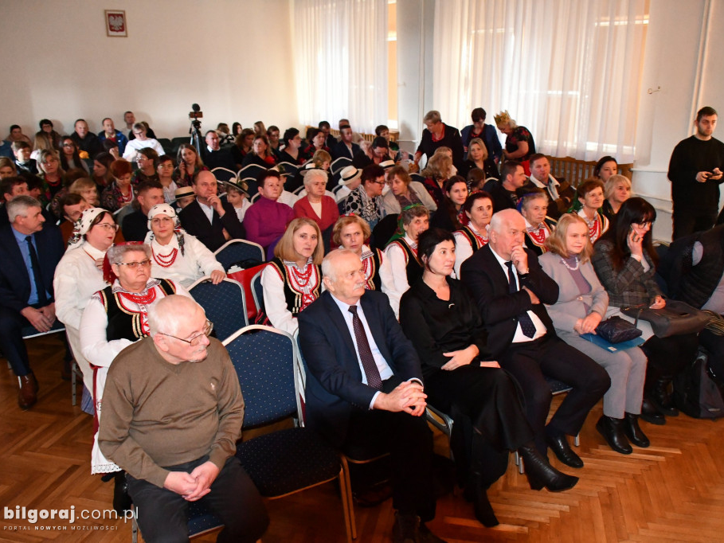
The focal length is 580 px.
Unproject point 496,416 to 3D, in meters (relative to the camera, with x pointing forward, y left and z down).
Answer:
(2.67, -0.62, 0.67)

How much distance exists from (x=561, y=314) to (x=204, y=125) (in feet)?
39.4

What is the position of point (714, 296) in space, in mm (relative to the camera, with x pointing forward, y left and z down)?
(3697, -2256, 161)

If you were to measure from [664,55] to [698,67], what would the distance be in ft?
1.41

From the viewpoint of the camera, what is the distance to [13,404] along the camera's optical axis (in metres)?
3.85

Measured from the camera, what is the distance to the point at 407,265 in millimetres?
3772

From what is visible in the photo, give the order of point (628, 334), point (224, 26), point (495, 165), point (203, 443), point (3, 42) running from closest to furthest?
point (203, 443) < point (628, 334) < point (495, 165) < point (3, 42) < point (224, 26)

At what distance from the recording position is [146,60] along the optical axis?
41.6ft

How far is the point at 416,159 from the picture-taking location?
7722 millimetres

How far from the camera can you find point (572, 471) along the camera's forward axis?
3.08m

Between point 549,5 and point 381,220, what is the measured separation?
16.6ft

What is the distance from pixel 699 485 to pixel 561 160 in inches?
233

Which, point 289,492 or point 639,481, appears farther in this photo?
point 639,481

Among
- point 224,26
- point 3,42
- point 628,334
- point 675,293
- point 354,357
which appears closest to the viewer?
point 354,357

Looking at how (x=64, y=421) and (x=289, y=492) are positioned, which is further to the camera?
(x=64, y=421)

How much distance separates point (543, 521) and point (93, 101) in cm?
1242

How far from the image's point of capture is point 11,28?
11199 mm

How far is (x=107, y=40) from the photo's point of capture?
12.2 meters

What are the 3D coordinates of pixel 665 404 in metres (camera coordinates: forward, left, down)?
(3.66, -1.92, 0.84)

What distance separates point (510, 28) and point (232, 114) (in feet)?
25.0

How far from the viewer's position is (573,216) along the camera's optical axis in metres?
3.39

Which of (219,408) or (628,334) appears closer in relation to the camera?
(219,408)

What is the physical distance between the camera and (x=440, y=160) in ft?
19.5
